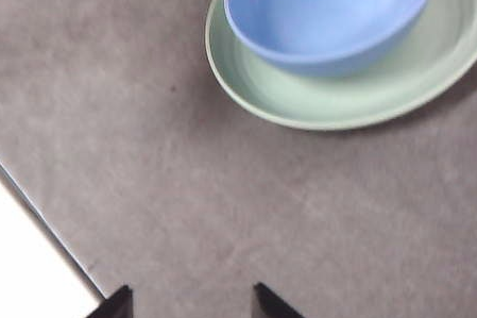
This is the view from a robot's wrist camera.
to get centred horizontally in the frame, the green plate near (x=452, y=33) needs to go left.
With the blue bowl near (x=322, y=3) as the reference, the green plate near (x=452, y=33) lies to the right in the picture.
